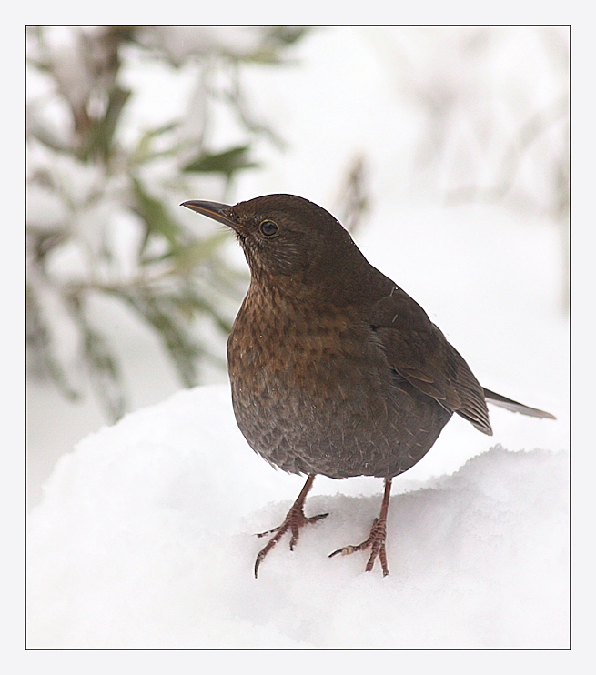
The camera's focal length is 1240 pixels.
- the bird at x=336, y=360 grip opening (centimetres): 10
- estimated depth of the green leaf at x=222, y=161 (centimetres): 74
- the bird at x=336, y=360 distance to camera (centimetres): 55
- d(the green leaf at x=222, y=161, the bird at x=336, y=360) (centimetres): 23
